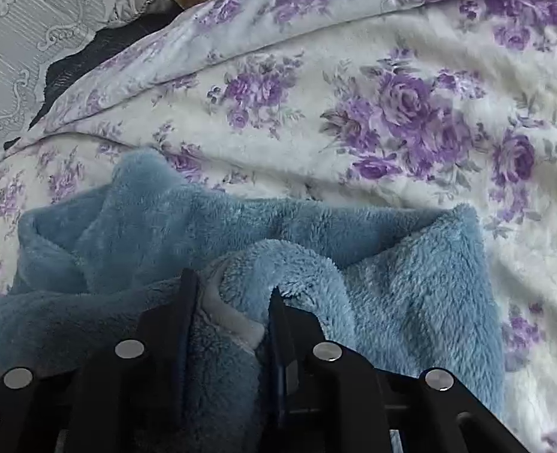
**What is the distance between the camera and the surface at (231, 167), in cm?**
Roughly 19.9 cm.

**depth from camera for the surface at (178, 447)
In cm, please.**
Close to 7.9 cm.

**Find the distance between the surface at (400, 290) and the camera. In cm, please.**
Roughly 10.3 cm from the viewpoint.

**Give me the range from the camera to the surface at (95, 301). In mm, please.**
It's 129 mm away.

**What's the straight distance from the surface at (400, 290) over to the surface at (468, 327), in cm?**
It comes to 2.4 cm.

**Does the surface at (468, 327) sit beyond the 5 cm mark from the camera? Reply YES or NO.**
YES.

